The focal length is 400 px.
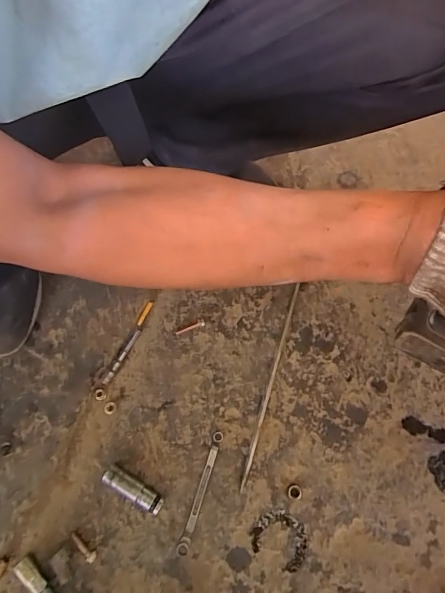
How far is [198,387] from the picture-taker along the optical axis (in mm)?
537

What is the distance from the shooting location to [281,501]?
19.43 inches

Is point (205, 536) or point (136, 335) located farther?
point (136, 335)

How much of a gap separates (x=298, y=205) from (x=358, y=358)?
343mm

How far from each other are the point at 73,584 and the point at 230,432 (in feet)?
0.802

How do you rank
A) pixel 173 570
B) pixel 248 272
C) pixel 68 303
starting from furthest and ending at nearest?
pixel 68 303
pixel 173 570
pixel 248 272

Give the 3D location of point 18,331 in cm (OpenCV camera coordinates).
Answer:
(-25.7, 4.4, 50.8)

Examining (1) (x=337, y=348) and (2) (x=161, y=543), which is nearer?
(2) (x=161, y=543)

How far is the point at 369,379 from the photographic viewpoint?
53.2cm

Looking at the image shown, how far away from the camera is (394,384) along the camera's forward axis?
20.79 inches

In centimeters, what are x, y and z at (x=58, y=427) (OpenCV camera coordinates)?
(-20.3, 16.2, 49.9)

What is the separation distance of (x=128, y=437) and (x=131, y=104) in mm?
395

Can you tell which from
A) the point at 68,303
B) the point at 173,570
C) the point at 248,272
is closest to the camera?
the point at 248,272

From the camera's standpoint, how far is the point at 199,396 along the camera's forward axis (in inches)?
20.97

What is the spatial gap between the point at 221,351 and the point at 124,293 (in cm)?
15.6

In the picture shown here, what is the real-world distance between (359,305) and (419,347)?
21.9 cm

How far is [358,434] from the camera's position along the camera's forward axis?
51.3 cm

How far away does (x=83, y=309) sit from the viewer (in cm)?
54.7

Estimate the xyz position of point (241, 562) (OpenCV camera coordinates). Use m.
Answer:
(0.022, 0.313, 0.475)

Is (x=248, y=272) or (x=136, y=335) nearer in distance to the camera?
(x=248, y=272)

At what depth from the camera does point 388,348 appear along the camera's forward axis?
546 mm

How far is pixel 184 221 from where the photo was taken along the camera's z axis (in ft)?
0.828

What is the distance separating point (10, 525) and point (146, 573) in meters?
0.167
